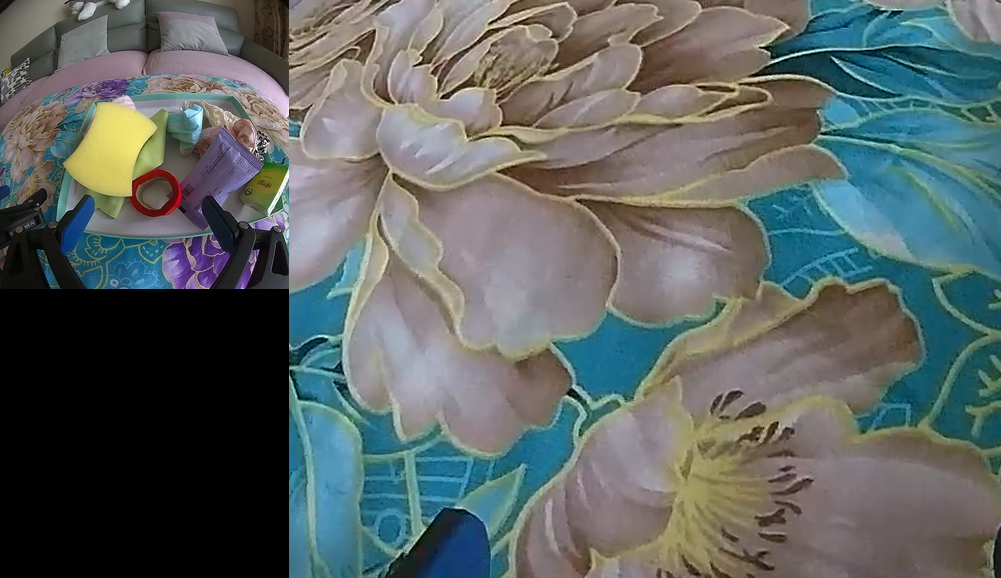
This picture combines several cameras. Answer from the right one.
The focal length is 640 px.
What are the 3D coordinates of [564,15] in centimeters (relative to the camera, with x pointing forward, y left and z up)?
(27.5, 4.0, 12.6)

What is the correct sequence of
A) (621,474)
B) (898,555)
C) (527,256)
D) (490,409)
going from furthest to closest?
(527,256) → (490,409) → (621,474) → (898,555)

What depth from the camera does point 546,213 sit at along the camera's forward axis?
0.20 m

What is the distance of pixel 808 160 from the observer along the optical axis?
0.18m

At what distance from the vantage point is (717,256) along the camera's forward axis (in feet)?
0.57

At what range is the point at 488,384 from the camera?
17.4 cm

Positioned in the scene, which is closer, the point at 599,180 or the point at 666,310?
the point at 666,310

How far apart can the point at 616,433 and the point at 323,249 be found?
0.497ft

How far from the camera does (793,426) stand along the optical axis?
0.14m

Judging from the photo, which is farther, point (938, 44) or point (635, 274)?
point (938, 44)

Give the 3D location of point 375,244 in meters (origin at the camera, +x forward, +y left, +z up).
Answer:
(0.222, 0.101, 0.018)

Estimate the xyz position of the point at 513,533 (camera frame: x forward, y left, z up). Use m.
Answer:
(0.145, 0.033, -0.059)

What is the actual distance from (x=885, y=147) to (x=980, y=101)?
42mm

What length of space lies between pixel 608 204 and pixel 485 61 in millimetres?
121

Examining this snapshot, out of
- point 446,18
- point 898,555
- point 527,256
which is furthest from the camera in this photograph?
point 446,18

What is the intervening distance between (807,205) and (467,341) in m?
0.11

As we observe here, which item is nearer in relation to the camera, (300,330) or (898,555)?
(898,555)

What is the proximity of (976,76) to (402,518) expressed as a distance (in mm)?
229

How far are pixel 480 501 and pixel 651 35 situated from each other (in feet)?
0.61

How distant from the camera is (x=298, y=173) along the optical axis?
0.856 ft

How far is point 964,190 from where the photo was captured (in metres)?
0.16

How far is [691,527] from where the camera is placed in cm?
13.6

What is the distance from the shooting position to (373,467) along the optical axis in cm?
16.8
